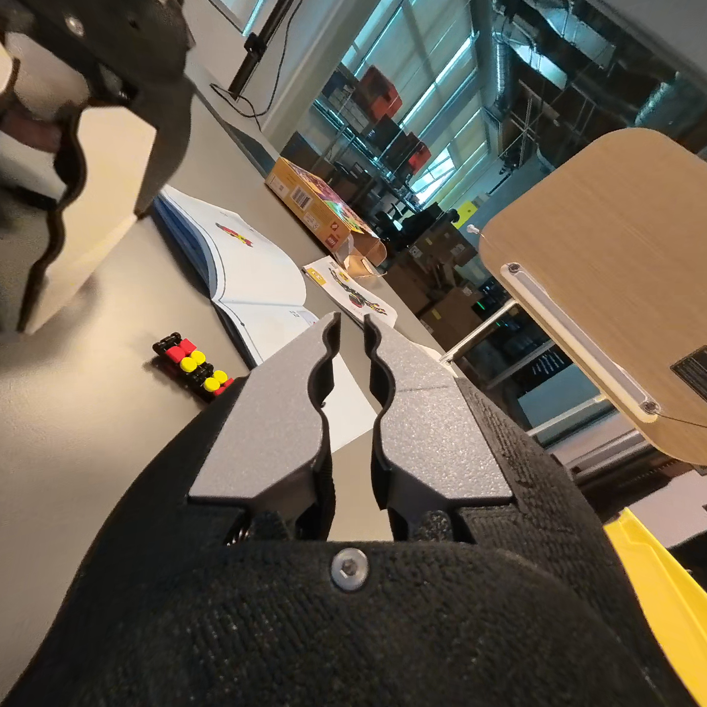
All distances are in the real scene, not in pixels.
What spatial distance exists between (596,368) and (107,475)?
0.407 meters

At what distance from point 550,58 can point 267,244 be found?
15.691ft

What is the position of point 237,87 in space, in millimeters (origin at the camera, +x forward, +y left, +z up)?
(753, 277, 634)

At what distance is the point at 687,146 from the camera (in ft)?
9.921

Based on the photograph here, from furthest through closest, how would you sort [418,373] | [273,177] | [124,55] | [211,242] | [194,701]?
[273,177] > [211,242] > [124,55] > [418,373] > [194,701]

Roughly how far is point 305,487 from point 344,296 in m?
0.347

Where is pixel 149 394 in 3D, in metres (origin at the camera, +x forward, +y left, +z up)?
(0.157, 0.099, -0.020)

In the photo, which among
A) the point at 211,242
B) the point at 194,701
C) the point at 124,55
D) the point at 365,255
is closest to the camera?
the point at 194,701

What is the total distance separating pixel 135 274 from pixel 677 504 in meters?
3.567

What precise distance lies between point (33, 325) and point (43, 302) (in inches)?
0.40

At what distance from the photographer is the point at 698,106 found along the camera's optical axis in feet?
8.565

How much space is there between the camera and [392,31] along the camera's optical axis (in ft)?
11.765

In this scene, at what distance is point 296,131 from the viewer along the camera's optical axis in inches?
135.39

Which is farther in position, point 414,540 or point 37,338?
point 37,338

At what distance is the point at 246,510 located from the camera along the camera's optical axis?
6.4cm

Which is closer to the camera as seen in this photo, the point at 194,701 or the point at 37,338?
the point at 194,701

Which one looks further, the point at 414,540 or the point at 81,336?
the point at 81,336

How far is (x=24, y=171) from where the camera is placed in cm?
18.7

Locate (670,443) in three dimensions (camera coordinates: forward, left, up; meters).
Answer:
(0.319, -0.309, -0.088)

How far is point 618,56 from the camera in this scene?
2629mm

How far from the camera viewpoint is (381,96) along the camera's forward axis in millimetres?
3501

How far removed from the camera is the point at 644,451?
6.343 ft

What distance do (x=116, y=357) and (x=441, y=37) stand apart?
5826 mm
